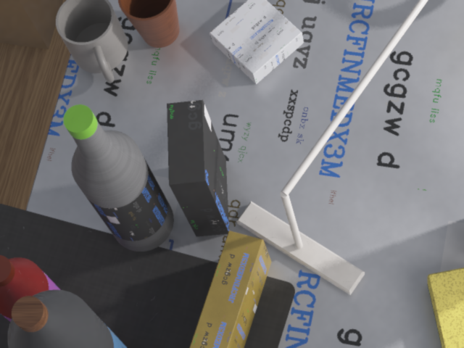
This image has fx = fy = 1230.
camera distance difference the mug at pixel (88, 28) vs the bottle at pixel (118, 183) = 30 centimeters.
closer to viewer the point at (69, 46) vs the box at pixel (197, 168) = The box at pixel (197, 168).
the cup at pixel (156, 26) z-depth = 150 centimeters.
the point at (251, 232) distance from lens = 145 centimeters.
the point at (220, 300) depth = 134 centimeters.
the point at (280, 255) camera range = 144 centimeters.
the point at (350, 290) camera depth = 140 centimeters.
